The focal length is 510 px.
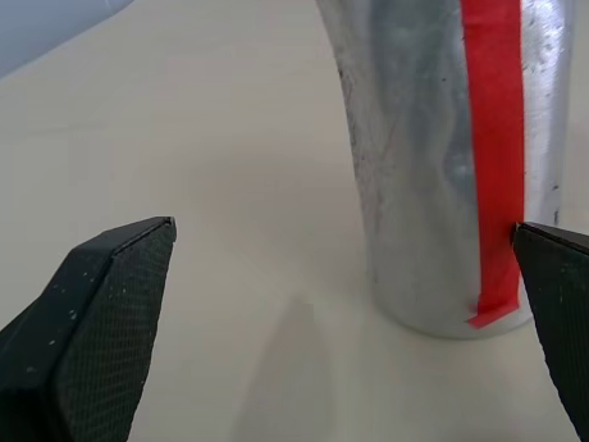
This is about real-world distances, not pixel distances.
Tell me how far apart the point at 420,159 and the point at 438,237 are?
1.9cm

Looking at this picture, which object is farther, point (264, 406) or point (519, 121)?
point (264, 406)

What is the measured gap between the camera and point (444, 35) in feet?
0.288

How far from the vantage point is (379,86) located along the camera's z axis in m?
0.099

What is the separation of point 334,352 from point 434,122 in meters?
0.068

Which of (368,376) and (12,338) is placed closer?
(12,338)

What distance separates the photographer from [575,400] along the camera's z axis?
77 mm

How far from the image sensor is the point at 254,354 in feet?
0.463

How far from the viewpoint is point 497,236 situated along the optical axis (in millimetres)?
109

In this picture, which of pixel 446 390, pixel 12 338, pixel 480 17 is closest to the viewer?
pixel 12 338

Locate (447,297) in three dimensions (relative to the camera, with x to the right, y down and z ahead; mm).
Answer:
(37, 18, 120)

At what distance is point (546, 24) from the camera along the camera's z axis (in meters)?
0.088

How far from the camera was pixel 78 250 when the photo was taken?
0.259 feet

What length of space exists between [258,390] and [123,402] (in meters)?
0.059

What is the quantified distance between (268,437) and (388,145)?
73mm

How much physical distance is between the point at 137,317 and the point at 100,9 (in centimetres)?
78.7

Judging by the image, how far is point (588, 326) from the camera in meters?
0.074

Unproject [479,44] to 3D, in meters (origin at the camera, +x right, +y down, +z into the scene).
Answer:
(0.033, -0.032, 0.088)

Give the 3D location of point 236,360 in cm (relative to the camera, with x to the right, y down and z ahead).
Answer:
(-1.6, 3.8, 14.1)

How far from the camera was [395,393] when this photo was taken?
0.119 m

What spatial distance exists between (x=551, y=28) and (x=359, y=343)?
8.7cm

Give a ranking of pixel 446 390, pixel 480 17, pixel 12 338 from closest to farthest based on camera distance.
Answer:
pixel 12 338
pixel 480 17
pixel 446 390

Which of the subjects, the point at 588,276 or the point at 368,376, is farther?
the point at 368,376
